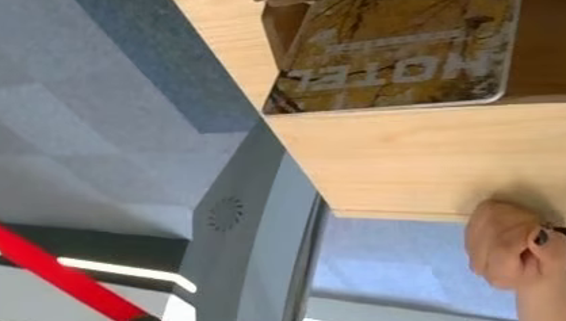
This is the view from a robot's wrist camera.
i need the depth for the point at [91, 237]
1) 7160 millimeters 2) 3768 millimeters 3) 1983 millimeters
2
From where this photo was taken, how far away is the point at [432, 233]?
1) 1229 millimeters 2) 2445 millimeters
2
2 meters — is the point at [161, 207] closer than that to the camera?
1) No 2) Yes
1
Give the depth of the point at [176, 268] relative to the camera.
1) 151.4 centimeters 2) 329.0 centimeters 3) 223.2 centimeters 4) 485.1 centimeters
2
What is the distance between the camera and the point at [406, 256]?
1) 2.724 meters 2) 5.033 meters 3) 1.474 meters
1
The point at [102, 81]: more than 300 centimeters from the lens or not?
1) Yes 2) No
2
